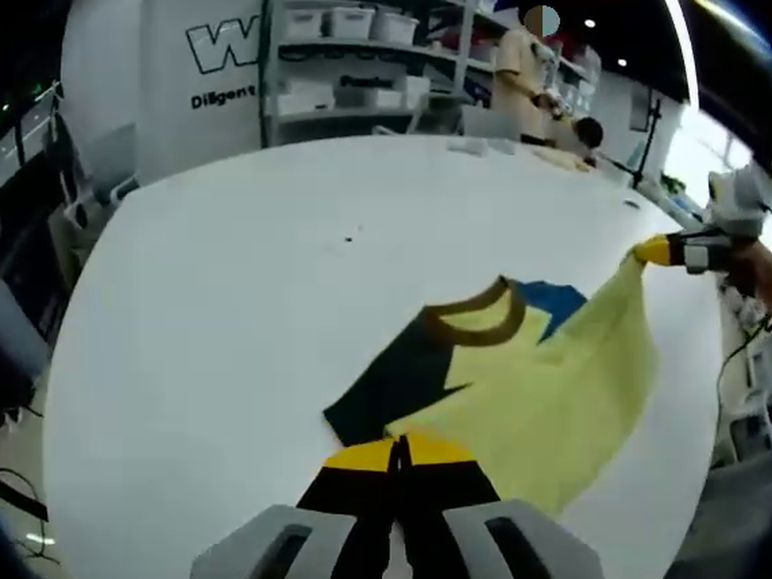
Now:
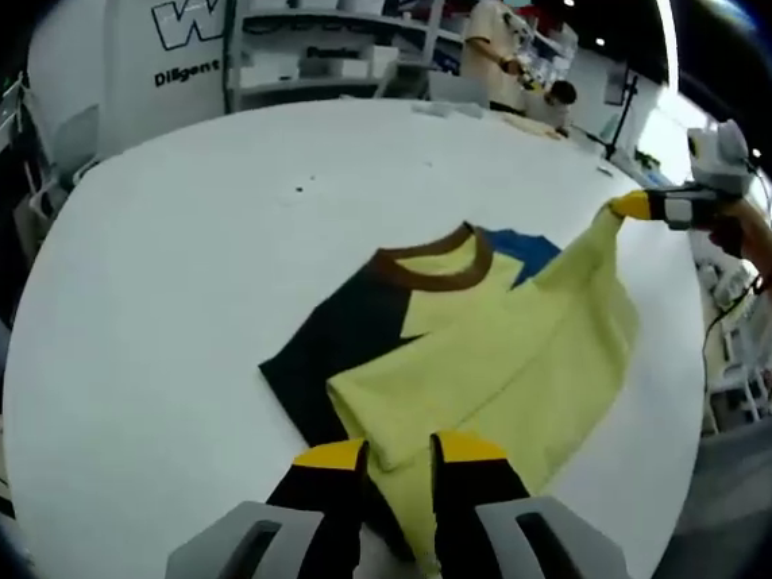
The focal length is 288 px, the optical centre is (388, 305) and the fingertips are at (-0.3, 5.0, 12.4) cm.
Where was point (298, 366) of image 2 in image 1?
[359, 413]
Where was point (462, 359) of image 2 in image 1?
[496, 408]
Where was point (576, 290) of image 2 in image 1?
[601, 338]
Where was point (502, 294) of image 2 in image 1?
[533, 347]
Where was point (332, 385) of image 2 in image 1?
[389, 431]
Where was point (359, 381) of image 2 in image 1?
[412, 428]
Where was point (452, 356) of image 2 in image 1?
[488, 405]
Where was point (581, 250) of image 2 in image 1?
[606, 299]
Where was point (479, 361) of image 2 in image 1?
[510, 408]
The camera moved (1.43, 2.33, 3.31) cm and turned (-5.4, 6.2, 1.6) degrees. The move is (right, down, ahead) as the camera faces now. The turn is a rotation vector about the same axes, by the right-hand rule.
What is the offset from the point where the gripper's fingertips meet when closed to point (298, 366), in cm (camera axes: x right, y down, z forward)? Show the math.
In image 1: (359, 413)
Lens distortion: small
Corrected for the turn = (359, 413) rotated by (5.4, -6.2, -1.6) degrees = (331, 386)
Disparity in x = 331 - 298 = 33 px
Pixels from centre = 331 - 388 = -57 px
Depth = (focal length * move right - pixels from centre * move ahead) / disparity = (288 * 1.43 - (-57) * 3.31) / 33 = (411.84 - (-188.67)) / 33 = 600.51 / 33 = 18.2 cm
Right of the camera ~ -5.9 cm
Down from the camera ~ 4.0 cm
From the fingertips = (right, down, depth) - fingertips = (-5.9, 4.0, 18.2) - (-0.3, 5.0, 12.4) = (-5.6, -1.0, 5.8) cm
Between the fingers? no
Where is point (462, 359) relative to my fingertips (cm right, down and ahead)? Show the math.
In image 1: (496, 408)
Lens distortion: too large to triangulate
Estimated depth ~ 19.3 cm
Right of the camera ~ 5.2 cm
Down from the camera ~ 3.8 cm
From the fingertips = (right, down, depth) - fingertips = (5.2, 3.8, 19.3) - (-0.3, 5.0, 12.4) = (5.5, -1.2, 6.9) cm
Between the fingers? no
